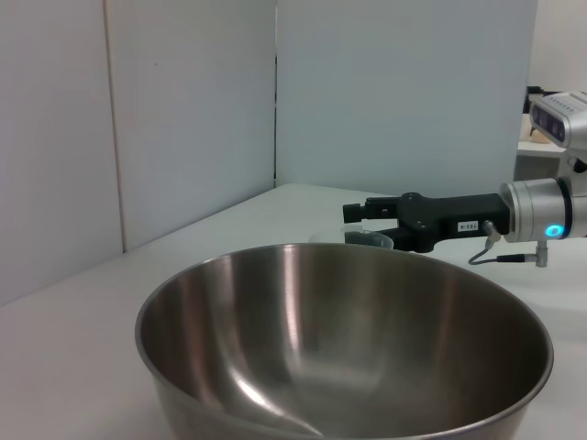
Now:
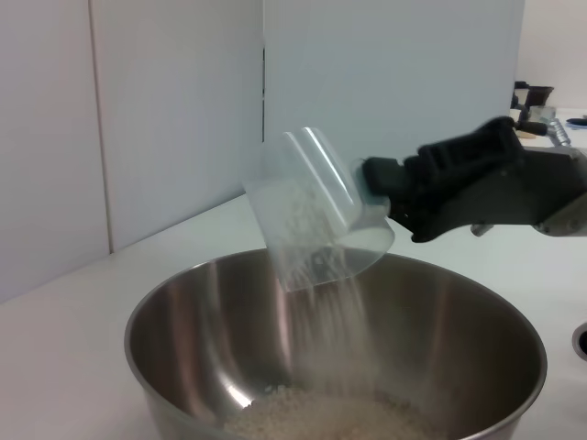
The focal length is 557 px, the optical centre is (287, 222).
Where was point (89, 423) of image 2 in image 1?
[101, 414]
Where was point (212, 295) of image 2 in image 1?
[222, 290]
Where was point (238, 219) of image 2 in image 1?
[249, 221]
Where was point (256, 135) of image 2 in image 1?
[267, 138]
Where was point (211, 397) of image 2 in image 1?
[221, 390]
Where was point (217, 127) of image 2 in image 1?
[229, 130]
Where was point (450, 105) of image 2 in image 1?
[461, 109]
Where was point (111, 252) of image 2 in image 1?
[124, 251]
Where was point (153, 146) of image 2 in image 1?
[166, 148]
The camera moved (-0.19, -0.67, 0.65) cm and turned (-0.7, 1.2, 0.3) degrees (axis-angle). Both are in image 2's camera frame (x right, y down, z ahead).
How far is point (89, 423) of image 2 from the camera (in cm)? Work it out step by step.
In image 1: (101, 414)
Lens distortion: small
Without the rotation = (101, 414) rotated by (0.7, -1.2, -0.3) degrees = (90, 409)
Disparity in y = 409 - 423 = -14 px
Pixels from centre = 409 - 222 = 187 px
Depth = (focal length × move down - pixels from centre × move ahead) / disparity = (557 × (-0.67) - 187 × 0.65) / (-14) = (-373.19 - 121.55) / (-14) = -494.74 / (-14) = 35.3 cm
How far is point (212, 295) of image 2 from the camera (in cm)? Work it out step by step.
In image 1: (222, 290)
Lens distortion: small
Without the rotation = (222, 290) rotated by (0.7, -1.2, -0.3) degrees = (211, 284)
Disparity in y = 284 - 295 = -11 px
Pixels from centre = 284 - 222 = 62 px
Depth = (focal length × move down - pixels from centre × move ahead) / disparity = (557 × (-0.67) - 62 × 0.65) / (-11) = (-373.19 - 40.3) / (-11) = -413.49 / (-11) = 37.6 cm
